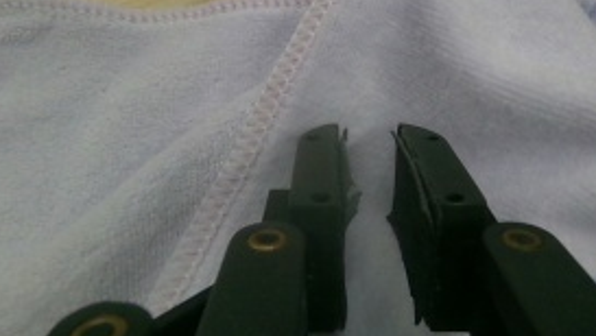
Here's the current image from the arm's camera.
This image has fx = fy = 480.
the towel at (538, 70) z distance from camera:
10.4 cm
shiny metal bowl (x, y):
no shiny metal bowl in view
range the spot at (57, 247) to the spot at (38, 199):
1.1 cm
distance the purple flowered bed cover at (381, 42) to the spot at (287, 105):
not in frame
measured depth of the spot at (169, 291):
9.1 cm
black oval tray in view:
no
